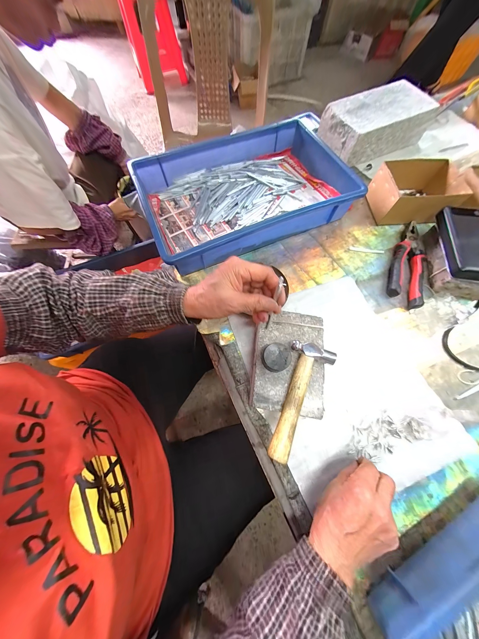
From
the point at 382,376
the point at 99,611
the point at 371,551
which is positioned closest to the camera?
the point at 99,611

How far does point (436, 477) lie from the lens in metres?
0.29

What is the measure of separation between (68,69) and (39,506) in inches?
46.60

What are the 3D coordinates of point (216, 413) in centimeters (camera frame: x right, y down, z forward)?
(-9.3, 38.0, 81.2)

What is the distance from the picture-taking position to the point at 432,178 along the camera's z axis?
46.0 centimetres

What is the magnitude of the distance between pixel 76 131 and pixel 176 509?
3.613ft

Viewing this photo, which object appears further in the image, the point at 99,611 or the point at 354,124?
the point at 354,124

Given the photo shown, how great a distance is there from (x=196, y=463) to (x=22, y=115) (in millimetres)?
765

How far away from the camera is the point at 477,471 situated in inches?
11.62

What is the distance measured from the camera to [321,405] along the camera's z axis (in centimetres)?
26.9

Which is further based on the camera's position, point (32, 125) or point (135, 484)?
point (32, 125)

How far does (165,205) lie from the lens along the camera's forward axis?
476mm

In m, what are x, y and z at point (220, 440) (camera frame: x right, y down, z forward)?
(-0.039, 0.244, 0.406)

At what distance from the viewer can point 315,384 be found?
0.920 feet

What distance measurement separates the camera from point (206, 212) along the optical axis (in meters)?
0.47

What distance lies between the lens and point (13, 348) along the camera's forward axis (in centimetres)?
23.3

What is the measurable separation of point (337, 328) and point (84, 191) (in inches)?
35.81

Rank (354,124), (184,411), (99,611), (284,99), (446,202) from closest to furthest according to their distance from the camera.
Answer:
(99,611)
(446,202)
(354,124)
(184,411)
(284,99)

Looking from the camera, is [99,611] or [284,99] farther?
[284,99]

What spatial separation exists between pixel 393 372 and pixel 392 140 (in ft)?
1.90

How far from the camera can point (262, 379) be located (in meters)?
0.28

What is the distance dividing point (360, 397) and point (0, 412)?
0.44 meters

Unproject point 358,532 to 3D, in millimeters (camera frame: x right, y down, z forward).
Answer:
(126, 226, 214)
